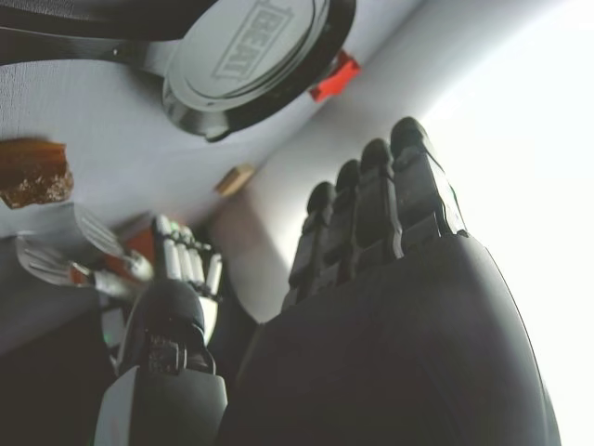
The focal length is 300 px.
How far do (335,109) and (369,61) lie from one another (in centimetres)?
7.4

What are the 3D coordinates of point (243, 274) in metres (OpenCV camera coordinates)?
(-0.156, 0.078, 0.643)

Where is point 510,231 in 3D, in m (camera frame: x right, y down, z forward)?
(0.261, -0.007, 0.415)

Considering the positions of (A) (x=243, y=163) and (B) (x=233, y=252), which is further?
(B) (x=233, y=252)

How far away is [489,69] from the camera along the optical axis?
0.34 m

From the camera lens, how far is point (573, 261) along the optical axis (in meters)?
0.39

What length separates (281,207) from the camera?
536mm

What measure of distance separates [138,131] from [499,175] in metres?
0.40

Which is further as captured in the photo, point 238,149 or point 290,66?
point 238,149

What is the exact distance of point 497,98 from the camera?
352 mm

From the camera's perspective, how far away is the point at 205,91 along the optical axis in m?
0.24

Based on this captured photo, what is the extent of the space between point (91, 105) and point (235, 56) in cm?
10.2

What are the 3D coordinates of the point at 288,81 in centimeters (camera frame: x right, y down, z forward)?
(-2.8, -14.8, 28.9)

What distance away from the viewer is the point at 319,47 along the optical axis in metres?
0.27

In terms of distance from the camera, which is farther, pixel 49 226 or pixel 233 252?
pixel 233 252

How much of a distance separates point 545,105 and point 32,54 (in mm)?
435

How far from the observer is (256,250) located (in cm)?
60.1

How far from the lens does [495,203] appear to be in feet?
1.33

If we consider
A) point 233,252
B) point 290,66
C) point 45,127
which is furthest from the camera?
point 233,252

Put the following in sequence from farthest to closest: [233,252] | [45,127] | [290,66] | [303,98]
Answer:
[233,252], [303,98], [290,66], [45,127]

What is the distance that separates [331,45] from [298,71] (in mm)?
38

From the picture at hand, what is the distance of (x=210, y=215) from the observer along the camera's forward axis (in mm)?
582

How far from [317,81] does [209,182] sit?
223 millimetres
